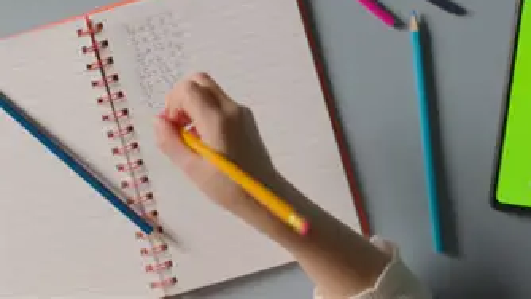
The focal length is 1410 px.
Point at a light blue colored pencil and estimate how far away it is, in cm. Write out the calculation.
Pixel: (425, 132)
Endpoints: (412, 15), (437, 250)
Apparent size = sqrt((437 - 412)^2 + (250 - 15)^2) = 236 px
Real size ≈ 17.4 cm
Distance from the camera = focal length * real size / apparent size = 1410 * 17.4 / 236 = 104.0 cm
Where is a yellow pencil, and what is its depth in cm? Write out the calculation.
Pixel: (248, 185)
Endpoints: (182, 132), (307, 231)
Apparent size = sqrt((307 - 182)^2 + (231 - 132)^2) = 159 px
Real size ≈ 9.8 cm
Distance from the camera = focal length * real size / apparent size = 1410 * 9.8 / 159 = 86.9 cm
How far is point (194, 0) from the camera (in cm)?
103.5
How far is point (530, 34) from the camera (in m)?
1.027
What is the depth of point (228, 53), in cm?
103.8
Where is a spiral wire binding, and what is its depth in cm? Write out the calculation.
Pixel: (126, 155)
Endpoints: (88, 18), (167, 288)
Apparent size = sqrt((167 - 88)^2 + (288 - 18)^2) = 281 px
Real size ≈ 21.1 cm
Distance from the camera = focal length * real size / apparent size = 1410 * 21.1 / 281 = 105.9 cm
